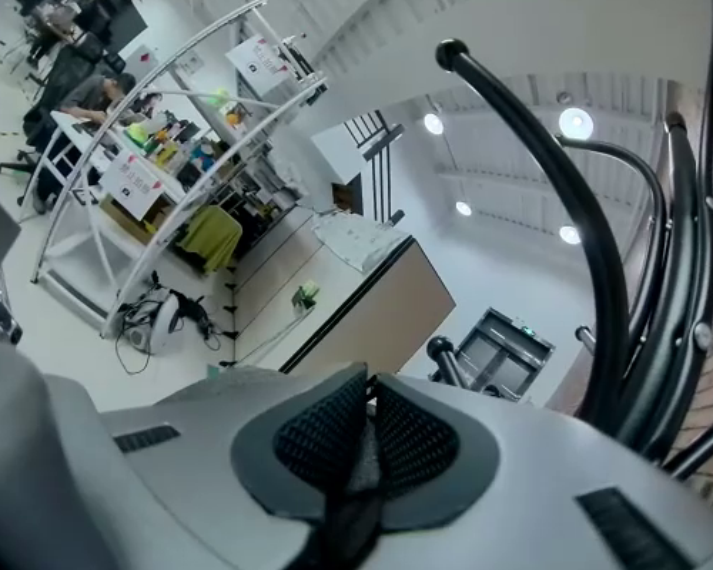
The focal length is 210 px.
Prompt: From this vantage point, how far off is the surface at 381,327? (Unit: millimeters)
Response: ~1480 millimeters

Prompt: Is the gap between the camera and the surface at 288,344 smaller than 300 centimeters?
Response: yes

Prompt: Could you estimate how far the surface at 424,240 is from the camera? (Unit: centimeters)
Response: ~573.1 centimeters

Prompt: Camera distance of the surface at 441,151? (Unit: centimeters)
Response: ~470.3 centimeters

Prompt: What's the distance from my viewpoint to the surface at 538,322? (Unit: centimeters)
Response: ~364.4 centimeters

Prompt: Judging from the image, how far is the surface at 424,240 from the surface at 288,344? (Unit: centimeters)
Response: ~516.8 centimeters

